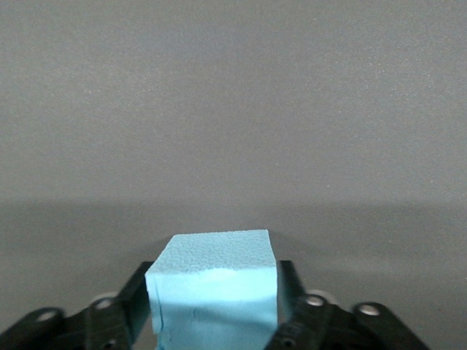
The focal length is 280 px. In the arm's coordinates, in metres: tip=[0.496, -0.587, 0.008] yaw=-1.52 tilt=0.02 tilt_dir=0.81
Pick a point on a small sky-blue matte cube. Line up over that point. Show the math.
Small sky-blue matte cube: pixel (213, 292)
Spot straight below the gripper: (218, 284)
Error right in the image: about 0.002 m
Error up in the image: about 0.013 m, after correcting for the viewing angle (in raw pixels, the point is below the landing spot)
Image right, in the arm's axes = (cos(yaw), sin(yaw)) = (cos(-1.52), sin(-1.52)) = (0.051, -0.999)
Image up, in the arm's axes = (-sin(yaw), cos(yaw)) = (0.999, 0.051)
Move = error right * image right + error up * image up = 0.002 * (0.051, -0.999) + 0.013 * (0.999, 0.051) = (0.013, -0.001) m
Goal = tip + move = (0.496, -0.587) + (0.013, -0.001) = (0.509, -0.588) m
Distance to move = sqrt(0.013^2 + (-0.001)^2) = 0.013 m
Lined up before moving (within 0.02 m)? 0.013 < 0.02, so yes
